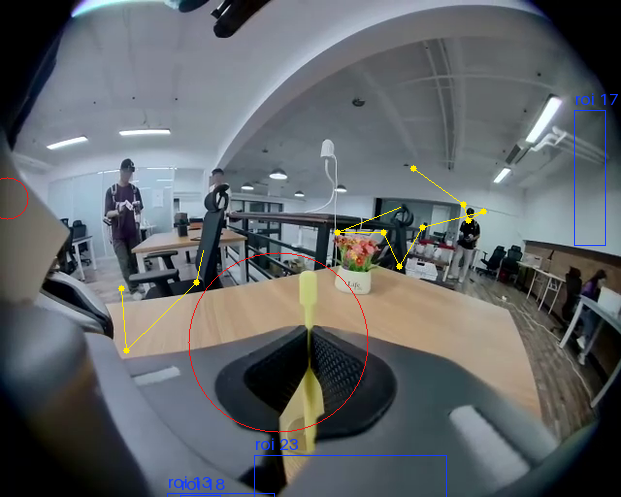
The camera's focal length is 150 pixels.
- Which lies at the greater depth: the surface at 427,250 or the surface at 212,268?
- the surface at 427,250
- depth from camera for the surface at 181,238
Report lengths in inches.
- ~43.9 in
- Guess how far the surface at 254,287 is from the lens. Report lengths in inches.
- ~18.0 in
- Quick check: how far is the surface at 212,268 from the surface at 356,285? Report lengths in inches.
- ~31.4 in
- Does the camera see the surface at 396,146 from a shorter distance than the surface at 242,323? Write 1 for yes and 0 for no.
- 0
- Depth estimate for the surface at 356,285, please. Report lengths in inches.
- ~17.9 in
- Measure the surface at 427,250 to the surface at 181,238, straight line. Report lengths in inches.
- ~95.6 in
